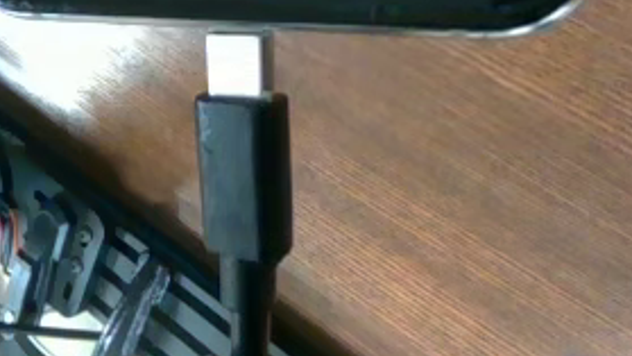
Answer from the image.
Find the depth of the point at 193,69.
Approx. 37 centimeters

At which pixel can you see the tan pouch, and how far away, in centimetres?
Not in the image

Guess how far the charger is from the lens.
Approx. 9 centimeters

